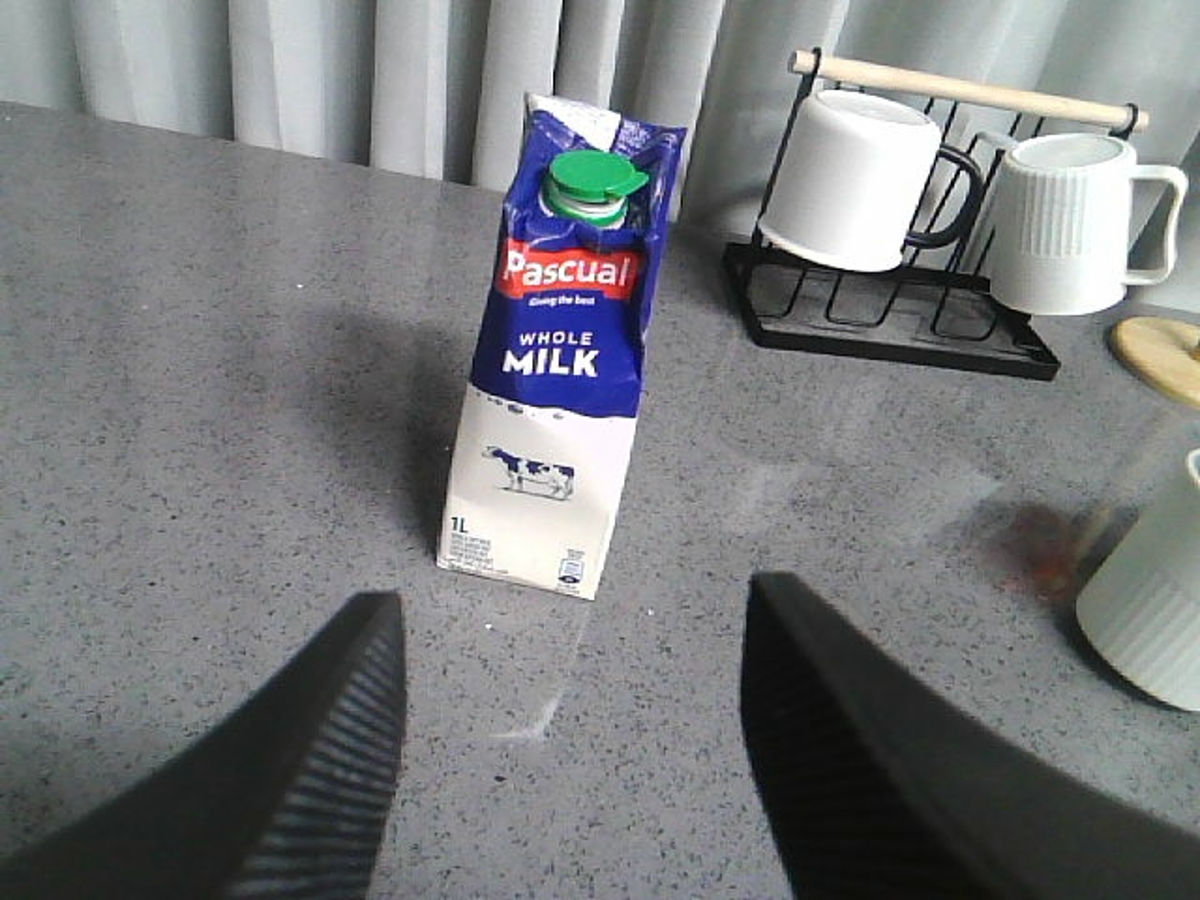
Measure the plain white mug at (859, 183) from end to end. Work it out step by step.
True span ≈ 13.0 cm
Endpoints: (784, 156), (971, 223)
Span in pixels = √((971 - 784)² + (223 - 156)²) = 199 px
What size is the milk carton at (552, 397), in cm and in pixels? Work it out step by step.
True span ≈ 20.6 cm
Endpoints: (515, 581), (611, 113)
Span in pixels = √((611 - 515)² + (581 - 113)²) = 478 px
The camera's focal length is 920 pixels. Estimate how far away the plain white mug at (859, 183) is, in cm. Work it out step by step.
Distance = focal length · true span / span in pixels = 920 · 13.0 / 199 = 60.1 cm
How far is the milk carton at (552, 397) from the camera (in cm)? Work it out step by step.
Distance = focal length · true span / span in pixels = 920 · 20.6 / 478 = 39.6 cm
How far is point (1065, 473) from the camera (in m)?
0.583
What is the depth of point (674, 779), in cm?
35.9
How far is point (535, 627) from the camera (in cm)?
40.5
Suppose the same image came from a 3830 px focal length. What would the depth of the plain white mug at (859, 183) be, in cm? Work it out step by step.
Distance = focal length · true span / span in pixels = 3830 · 13.0 / 199 = 250.2 cm
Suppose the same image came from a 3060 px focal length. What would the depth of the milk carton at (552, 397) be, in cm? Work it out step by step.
Distance = focal length · true span / span in pixels = 3060 · 20.6 / 478 = 131.9 cm
